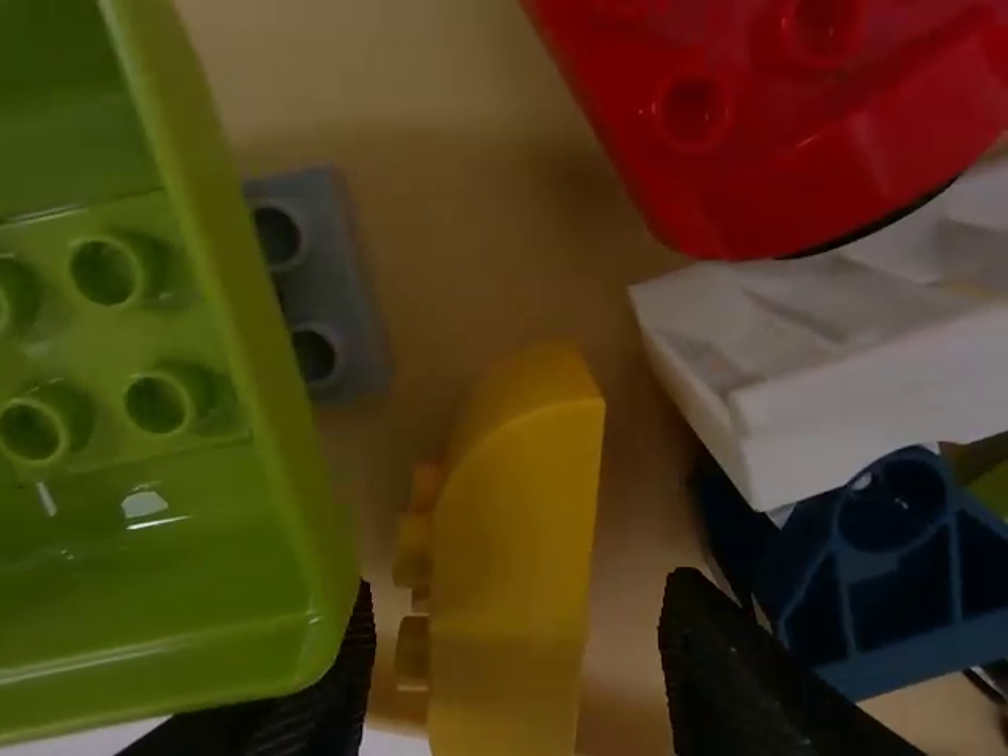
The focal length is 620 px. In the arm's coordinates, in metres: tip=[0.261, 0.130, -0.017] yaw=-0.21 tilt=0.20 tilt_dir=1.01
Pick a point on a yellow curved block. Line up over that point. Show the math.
Yellow curved block: at (522, 553)
Where the gripper would land: (520, 607)
Gap right in the image: about 0.000 m
Gap up in the image: about 0.016 m
Image right, in the arm's axes = (cos(yaw), sin(yaw)) = (cos(-0.21), sin(-0.21)) = (0.978, -0.208)
Image up, in the arm's axes = (-sin(yaw), cos(yaw)) = (0.208, 0.978)
Move = gap right * image right + gap up * image up = 0.000 * (0.978, -0.208) + 0.016 * (0.208, 0.978) = (0.003, 0.016) m
Goal = tip + move = (0.261, 0.130) + (0.003, 0.016) = (0.264, 0.146) m
Length of the move = sqrt(0.003^2 + 0.016^2) = 0.016 m
Lined up already (within 0.02 m)? 0.016 < 0.02, so yes
